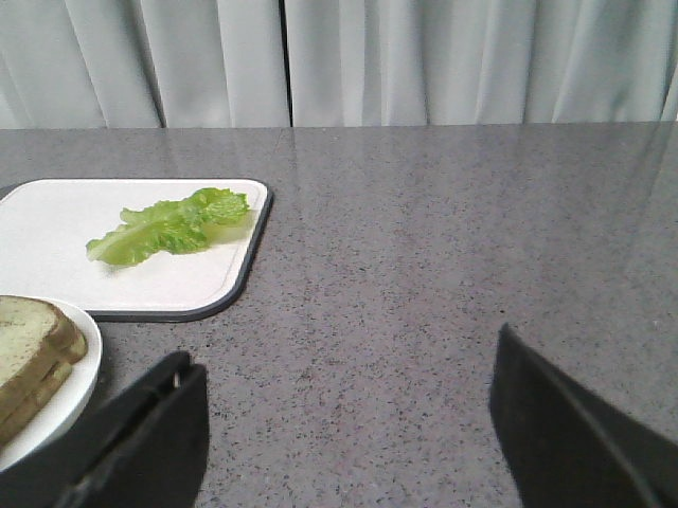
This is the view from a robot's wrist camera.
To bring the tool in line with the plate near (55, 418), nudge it left.
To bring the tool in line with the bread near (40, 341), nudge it left.
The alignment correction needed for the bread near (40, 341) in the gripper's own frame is 0.203 m left and 0.116 m down.
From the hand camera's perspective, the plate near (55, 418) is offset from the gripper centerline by 0.150 m down.
